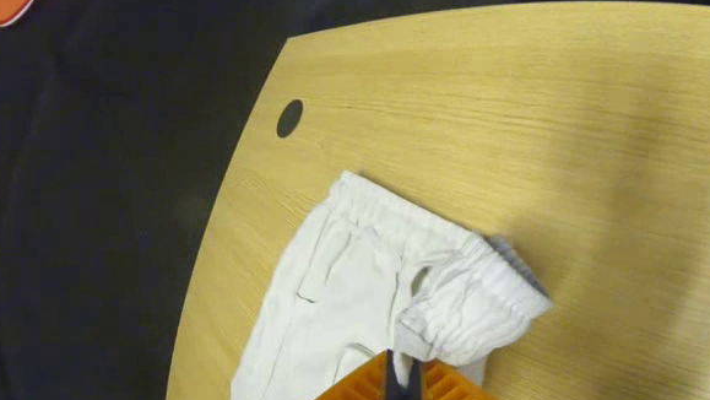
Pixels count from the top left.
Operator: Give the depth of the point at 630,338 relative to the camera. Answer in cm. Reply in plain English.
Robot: The range from the camera to the point at 630,338 is 14.8 centimetres.
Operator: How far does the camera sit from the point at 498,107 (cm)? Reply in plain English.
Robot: The camera is separated from the point at 498,107 by 25.4 centimetres.
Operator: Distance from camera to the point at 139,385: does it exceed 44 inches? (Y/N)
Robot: N.
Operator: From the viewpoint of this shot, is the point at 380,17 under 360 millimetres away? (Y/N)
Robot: N.
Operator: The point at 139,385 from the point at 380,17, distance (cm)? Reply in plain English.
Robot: The distance from the point at 139,385 to the point at 380,17 is 86.1 centimetres.
